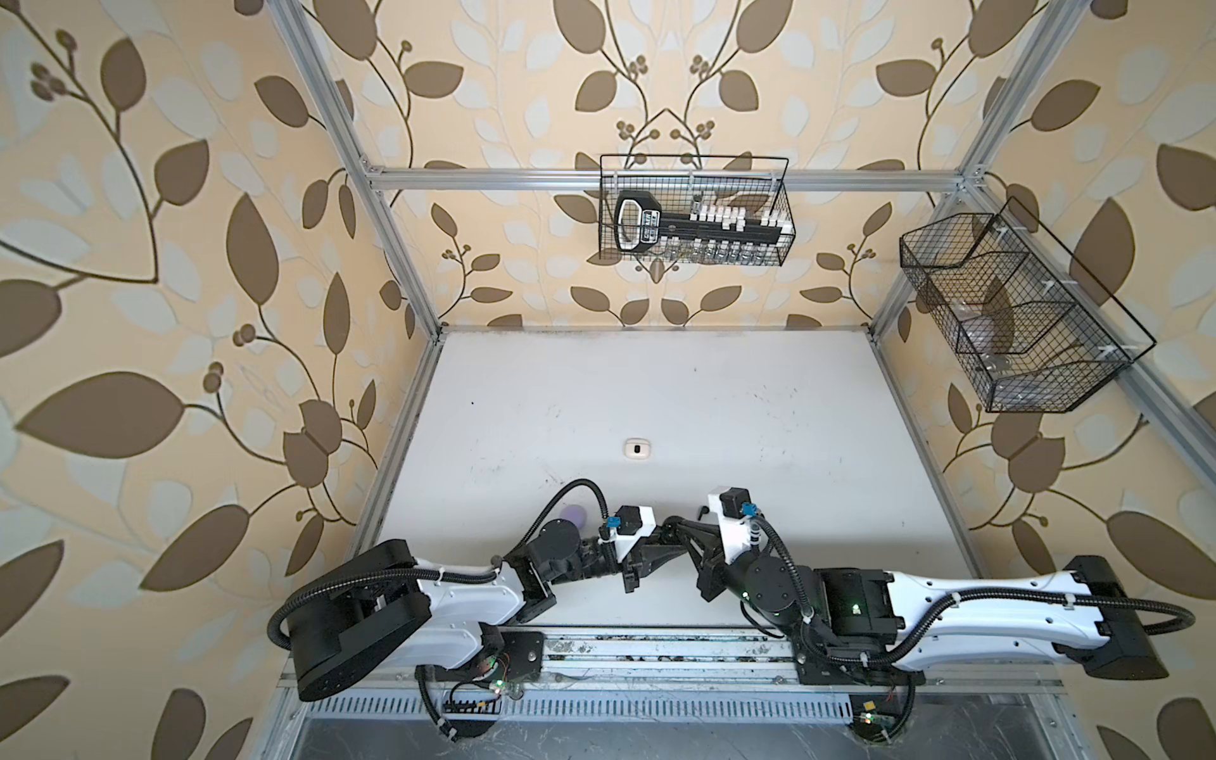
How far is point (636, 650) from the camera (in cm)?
76.7
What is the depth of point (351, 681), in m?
0.442
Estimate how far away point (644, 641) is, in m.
0.778
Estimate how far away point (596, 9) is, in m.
0.736
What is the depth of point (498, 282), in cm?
115.4
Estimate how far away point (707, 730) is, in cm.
69.3
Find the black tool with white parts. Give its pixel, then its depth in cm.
(640, 226), 85.7 cm
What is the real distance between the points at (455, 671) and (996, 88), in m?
1.272
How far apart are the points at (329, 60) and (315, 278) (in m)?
0.372
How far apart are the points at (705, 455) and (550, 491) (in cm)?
39.1
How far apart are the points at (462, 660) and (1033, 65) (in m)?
1.261
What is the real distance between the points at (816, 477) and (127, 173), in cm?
113.1
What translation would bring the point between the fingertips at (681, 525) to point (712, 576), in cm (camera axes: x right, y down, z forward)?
2.7, 3.0, -10.3
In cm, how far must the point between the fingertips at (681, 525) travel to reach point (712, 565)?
11.2
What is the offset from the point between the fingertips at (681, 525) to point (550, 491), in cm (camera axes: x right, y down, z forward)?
-19.8, -4.3, 2.9
